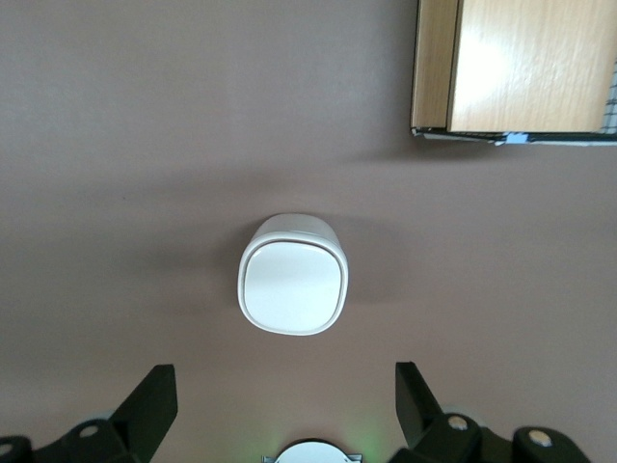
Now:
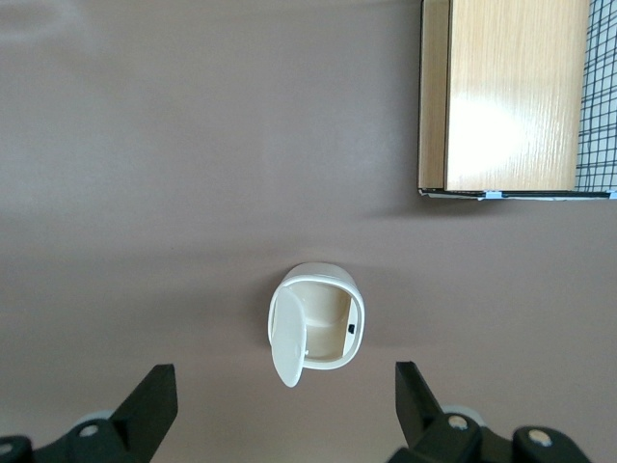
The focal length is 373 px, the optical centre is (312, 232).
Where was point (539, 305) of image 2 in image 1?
[533, 258]
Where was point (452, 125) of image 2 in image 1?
[463, 47]
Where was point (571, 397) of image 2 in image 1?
[554, 349]
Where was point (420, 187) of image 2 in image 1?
[414, 126]
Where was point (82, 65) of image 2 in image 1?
out of view
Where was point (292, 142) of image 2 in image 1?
[262, 68]
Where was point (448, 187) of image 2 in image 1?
[453, 127]
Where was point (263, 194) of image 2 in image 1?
[229, 133]
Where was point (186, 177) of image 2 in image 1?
[133, 112]
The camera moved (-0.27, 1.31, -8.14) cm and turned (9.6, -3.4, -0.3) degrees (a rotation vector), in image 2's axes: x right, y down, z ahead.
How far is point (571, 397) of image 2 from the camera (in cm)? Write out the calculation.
Same point in image 1: (554, 349)
Lens distortion: small
Corrected for the turn = (554, 349) rotated by (-9.6, 3.4, 0.3) degrees = (606, 431)
Shift in x = 606 - 571 = 35 px
Pixels from centre = 606 - 312 = 294 px
Depth = (focal length · move right - pixels from centre · move ahead) / shift = (373 · (-0.27) - 294 · (-8.14)) / 35 = (-100.71 - (-2393.16)) / 35 = 2292.45 / 35 = 65.5 cm
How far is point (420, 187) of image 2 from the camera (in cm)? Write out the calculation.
Same point in image 1: (414, 126)
Lens distortion: small
Corrected for the turn = (414, 126) rotated by (-9.6, 3.4, 0.3) degrees = (435, 190)
Shift in x = 435 - 420 = 15 px
Pixels from centre = 435 - 312 = 123 px
Depth = (focal length · move right - pixels from centre · move ahead) / shift = (373 · (-0.27) - 123 · (-8.14)) / 15 = (-100.71 - (-1001.22)) / 15 = 900.51 / 15 = 60.0 cm
